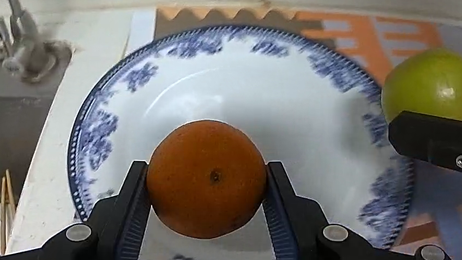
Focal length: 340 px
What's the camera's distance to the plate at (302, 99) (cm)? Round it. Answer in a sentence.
The camera sees the plate at (302, 99) at a depth of 23 cm.
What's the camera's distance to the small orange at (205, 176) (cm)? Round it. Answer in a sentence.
The camera sees the small orange at (205, 176) at a depth of 10 cm.
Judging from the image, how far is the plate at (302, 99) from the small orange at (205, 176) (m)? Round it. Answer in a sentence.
The small orange at (205, 176) lies at a distance from the plate at (302, 99) of about 0.15 m.
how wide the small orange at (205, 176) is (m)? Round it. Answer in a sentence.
The small orange at (205, 176) has a width of 0.04 m.
